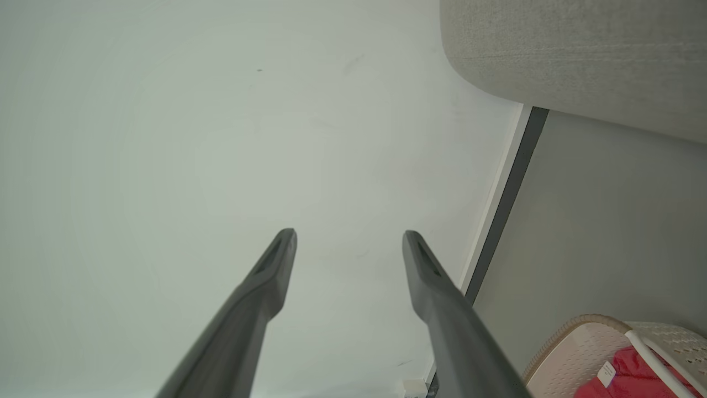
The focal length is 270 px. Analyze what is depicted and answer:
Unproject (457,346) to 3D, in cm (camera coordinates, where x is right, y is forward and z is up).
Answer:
(2.7, 6.5, -3.1)

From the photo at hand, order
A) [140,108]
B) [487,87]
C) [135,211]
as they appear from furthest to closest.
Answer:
[135,211]
[140,108]
[487,87]

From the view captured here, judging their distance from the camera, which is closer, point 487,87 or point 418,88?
point 487,87

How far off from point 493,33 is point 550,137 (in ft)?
1.453

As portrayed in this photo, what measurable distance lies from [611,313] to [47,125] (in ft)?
3.532

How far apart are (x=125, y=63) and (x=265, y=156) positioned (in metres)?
0.280

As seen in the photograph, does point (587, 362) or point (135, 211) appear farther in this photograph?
point (135, 211)

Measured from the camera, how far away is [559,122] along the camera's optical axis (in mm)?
537

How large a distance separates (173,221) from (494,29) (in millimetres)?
670

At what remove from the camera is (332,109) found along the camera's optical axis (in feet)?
1.731

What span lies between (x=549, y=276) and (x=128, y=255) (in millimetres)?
963

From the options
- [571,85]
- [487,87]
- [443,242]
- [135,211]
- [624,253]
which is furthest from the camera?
[443,242]

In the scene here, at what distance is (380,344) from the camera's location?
34.42 inches

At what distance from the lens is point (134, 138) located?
515 millimetres

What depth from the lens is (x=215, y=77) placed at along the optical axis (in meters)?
0.481

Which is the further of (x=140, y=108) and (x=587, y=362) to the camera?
(x=140, y=108)

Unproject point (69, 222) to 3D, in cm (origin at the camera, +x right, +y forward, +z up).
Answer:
(-61.7, 57.7, -0.4)

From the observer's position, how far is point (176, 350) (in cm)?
80.1

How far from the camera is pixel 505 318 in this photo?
68.8cm

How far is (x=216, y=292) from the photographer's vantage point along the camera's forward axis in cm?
71.3

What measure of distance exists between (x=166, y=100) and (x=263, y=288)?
57.0 centimetres

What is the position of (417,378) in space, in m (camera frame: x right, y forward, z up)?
(0.264, 0.991, -0.594)

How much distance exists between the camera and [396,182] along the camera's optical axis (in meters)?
0.614
